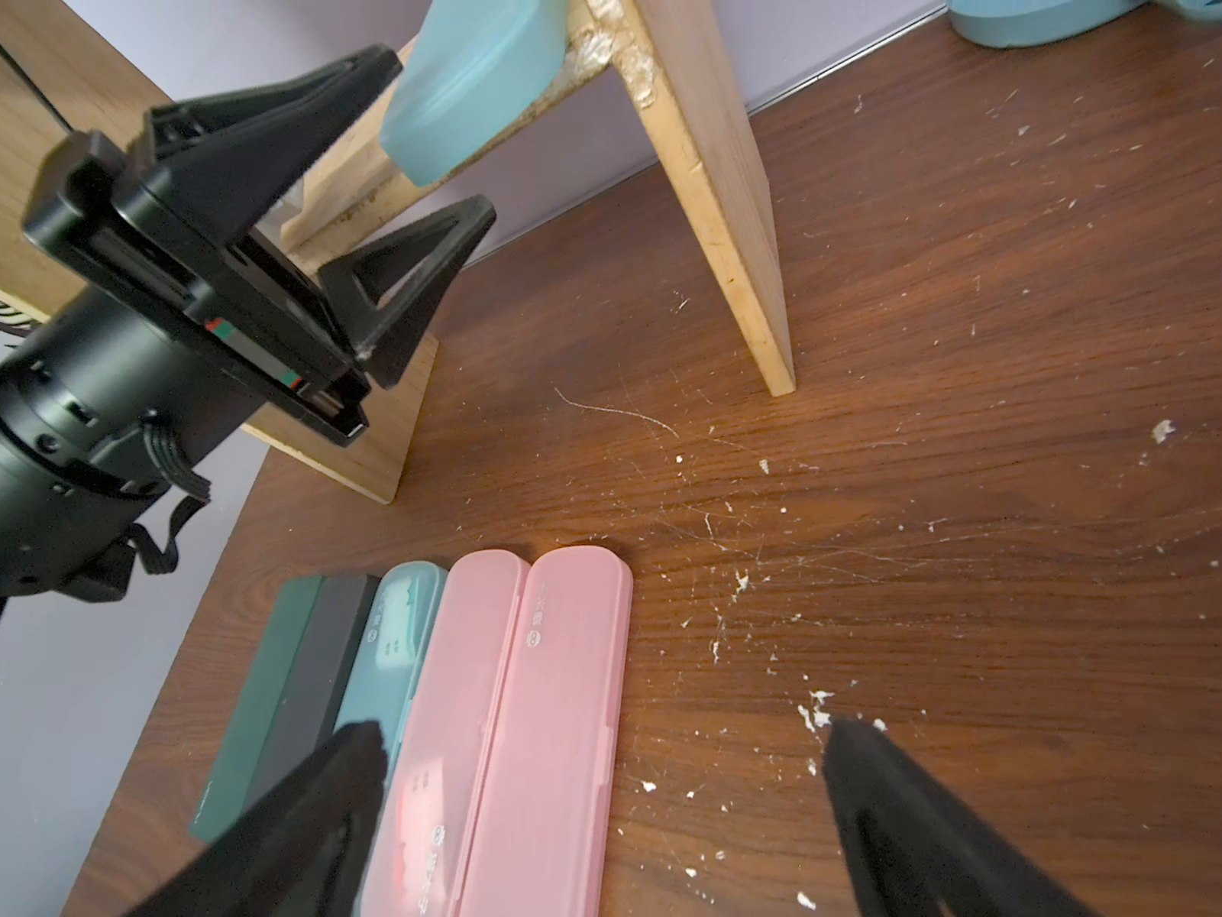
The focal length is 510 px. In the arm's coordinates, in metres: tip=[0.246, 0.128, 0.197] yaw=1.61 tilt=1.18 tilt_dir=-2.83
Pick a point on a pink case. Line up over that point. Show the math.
Pink case: at (537, 857)
Where the gripper would land: (822, 818)
Offset right in the image ≈ -0.140 m
Offset up in the image ≈ -0.013 m
Image right, in the arm's axes = (cos(yaw), sin(yaw)) = (cos(1.61), sin(1.61)) = (-0.039, 0.999)
Image up, in the arm's axes = (-sin(yaw), cos(yaw)) = (-0.999, -0.039)
Move = offset right * image right + offset up * image up = -0.140 * (-0.039, 0.999) + (-0.013) * (-0.999, -0.039) = (0.018, -0.139) m
Target = tip + move = (0.246, 0.128) + (0.018, -0.139) = (0.264, -0.011) m
Distance to move = sqrt(0.018^2 + (-0.139)^2) = 0.140 m
Already lined up (within 0.02 m)? 0.140 >= 0.02, so no
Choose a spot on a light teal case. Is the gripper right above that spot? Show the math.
Light teal case: at (404, 609)
Where the gripper would land: (822, 818)
Offset right in the image ≈ -0.278 m
Offset up in the image ≈ 0.136 m
Image right, in the arm's axes = (cos(yaw), sin(yaw)) = (cos(1.61), sin(1.61)) = (-0.039, 0.999)
Image up, in the arm's axes = (-sin(yaw), cos(yaw)) = (-0.999, -0.039)
Move = offset right * image right + offset up * image up = -0.278 * (-0.039, 0.999) + 0.136 * (-0.999, -0.039) = (-0.125, -0.283) m
Target = tip + move = (0.246, 0.128) + (-0.125, -0.283) = (0.121, -0.155) m
Distance to move = sqrt((-0.125)^2 + (-0.283)^2) = 0.309 m
Lined up (within 0.02 m)? 0.309 >= 0.02, so no
